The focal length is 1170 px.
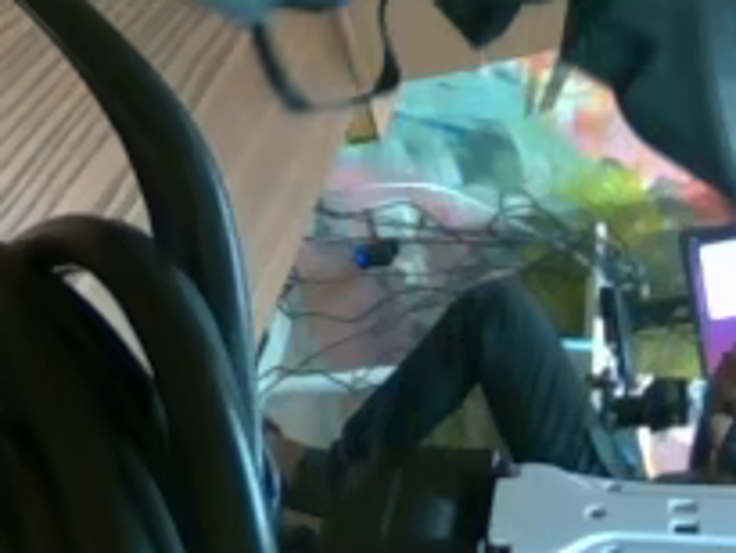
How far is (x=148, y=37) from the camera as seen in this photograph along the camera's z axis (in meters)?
0.575

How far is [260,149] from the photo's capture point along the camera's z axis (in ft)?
2.304

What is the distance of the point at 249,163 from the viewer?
687mm

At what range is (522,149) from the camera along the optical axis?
8.277 ft

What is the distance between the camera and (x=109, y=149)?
524 mm

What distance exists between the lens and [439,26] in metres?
0.885
